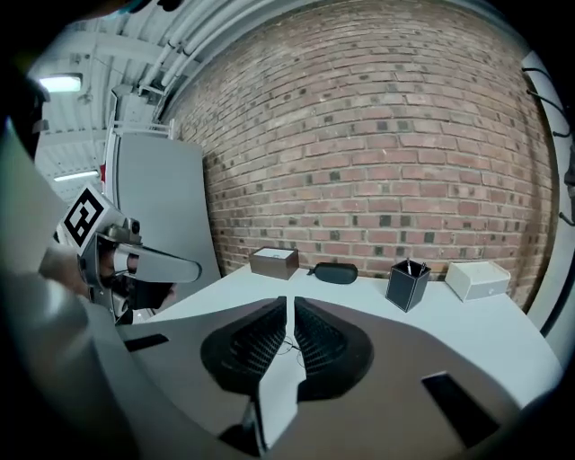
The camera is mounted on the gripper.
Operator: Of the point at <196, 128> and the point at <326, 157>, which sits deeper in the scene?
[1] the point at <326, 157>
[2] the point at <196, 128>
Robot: 2
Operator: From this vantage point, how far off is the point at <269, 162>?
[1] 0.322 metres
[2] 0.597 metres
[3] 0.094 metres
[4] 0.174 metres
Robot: 2
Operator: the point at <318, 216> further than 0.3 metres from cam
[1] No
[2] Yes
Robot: 2
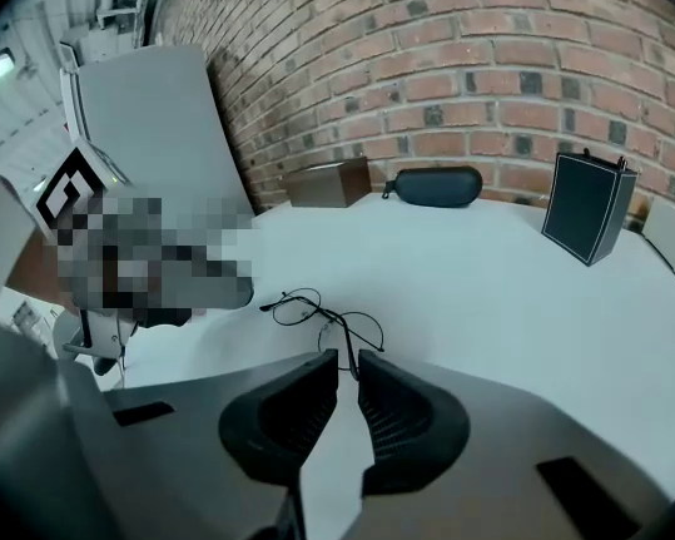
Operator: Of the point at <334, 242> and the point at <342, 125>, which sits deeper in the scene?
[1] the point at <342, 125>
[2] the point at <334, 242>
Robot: 1
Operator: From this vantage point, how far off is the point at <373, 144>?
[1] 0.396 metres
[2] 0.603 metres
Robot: 1
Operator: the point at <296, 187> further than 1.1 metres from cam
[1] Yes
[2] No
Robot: 2
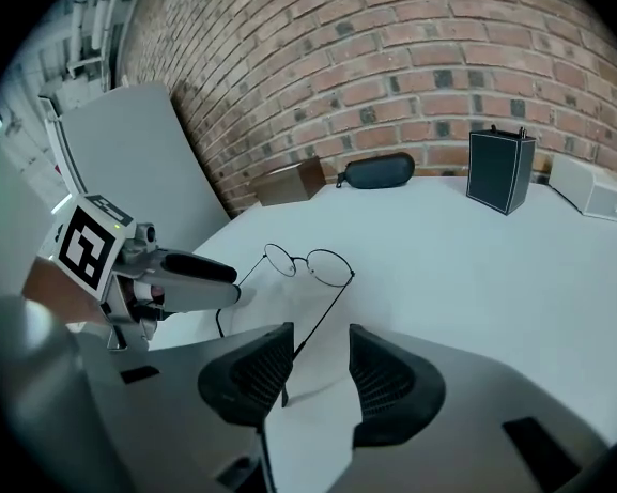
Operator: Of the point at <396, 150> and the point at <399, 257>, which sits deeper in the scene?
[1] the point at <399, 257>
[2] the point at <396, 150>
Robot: 2
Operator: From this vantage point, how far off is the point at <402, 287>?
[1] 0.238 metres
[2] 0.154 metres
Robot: 2
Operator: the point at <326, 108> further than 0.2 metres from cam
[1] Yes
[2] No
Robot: 1
